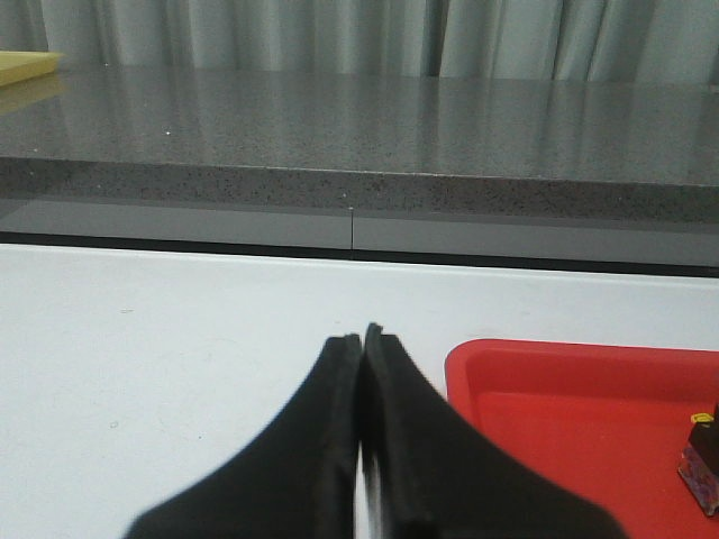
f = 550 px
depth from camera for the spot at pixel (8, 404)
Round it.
0.37 m
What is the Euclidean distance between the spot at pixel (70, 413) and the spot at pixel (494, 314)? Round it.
0.33 m
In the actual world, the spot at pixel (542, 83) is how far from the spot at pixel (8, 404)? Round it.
0.96 m
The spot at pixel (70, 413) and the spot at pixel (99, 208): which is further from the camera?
the spot at pixel (99, 208)
